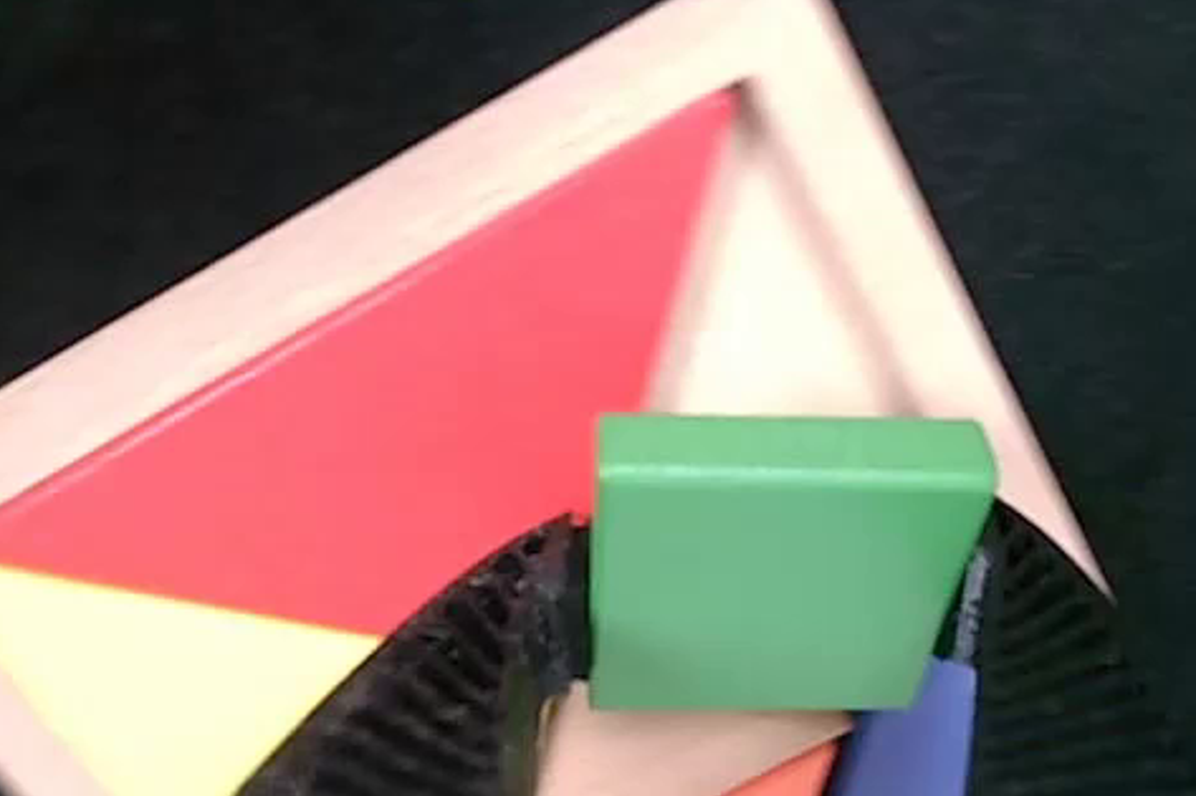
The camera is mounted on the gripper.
Question: If this photo were rotated a quarter turn clockwise, which part would the red triangle at 345,473 end up in, bottom or top?
Answer: Top.

Question: Which side of the red triangle at 345,473, right or left from the camera's view, can a gripper come in from sideways with no risk of bumping the green square?
Answer: Left.

Question: Imagine looking back at the camera from the far side of the scene. Would the green square be on your right or left compared to the yellow triangle at 170,696?
Answer: Left.

Question: Using screen coordinates where y increases downward, is the dy needed to move a cursor from the yellow triangle at 170,696 to the green square positive or negative?
Answer: Negative.

Question: Relative to the yellow triangle at 170,696, is steering to the right a move toward or away from it?
Answer: Away from.

